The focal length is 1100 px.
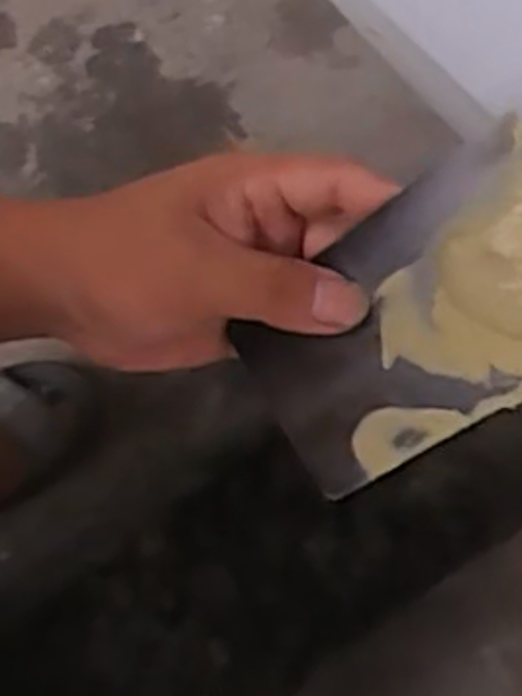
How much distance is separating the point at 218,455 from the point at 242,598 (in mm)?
129

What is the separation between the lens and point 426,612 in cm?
84.9

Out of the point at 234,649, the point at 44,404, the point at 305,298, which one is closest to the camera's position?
the point at 305,298

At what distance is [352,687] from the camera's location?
819mm

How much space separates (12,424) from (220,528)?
270 millimetres

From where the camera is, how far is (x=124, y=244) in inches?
14.06

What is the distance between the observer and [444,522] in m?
1.051

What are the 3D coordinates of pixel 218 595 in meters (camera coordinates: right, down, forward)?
(-0.038, 0.221, 1.047)

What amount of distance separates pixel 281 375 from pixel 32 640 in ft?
2.363

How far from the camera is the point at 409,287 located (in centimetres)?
35.6

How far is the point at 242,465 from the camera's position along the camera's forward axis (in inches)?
41.91

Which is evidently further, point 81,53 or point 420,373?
point 81,53

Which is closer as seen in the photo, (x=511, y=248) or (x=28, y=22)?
(x=511, y=248)

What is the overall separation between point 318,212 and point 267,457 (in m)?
0.717

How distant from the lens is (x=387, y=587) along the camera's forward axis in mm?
1040

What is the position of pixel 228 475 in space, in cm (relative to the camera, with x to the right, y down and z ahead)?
(-3.0, 11.7, 106.4)

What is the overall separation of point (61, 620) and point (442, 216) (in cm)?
78.7

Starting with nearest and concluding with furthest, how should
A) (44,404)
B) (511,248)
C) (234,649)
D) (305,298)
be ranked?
(511,248) → (305,298) → (44,404) → (234,649)

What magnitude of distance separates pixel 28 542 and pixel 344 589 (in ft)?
0.974

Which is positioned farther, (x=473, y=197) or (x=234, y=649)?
(x=234, y=649)

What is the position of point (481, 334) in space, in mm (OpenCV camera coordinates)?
(69, -5, 346)

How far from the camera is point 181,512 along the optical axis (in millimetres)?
1062

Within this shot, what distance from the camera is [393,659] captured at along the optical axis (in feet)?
2.715
